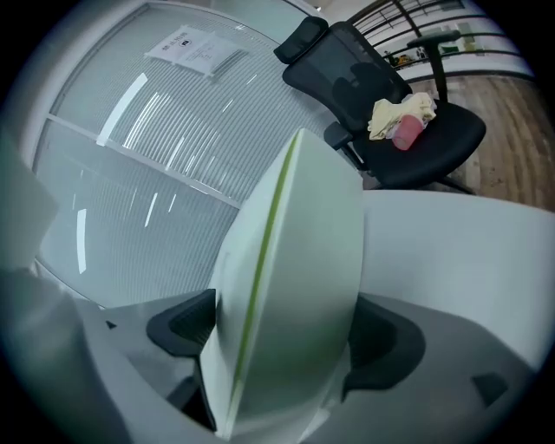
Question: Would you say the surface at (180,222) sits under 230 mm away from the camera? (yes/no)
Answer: No

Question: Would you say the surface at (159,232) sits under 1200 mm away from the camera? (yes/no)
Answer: Yes

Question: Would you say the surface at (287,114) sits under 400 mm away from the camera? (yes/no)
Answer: No

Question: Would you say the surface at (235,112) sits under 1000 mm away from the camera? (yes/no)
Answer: Yes

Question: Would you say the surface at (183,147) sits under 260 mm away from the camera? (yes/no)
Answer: No

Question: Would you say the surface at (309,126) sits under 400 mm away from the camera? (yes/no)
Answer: No

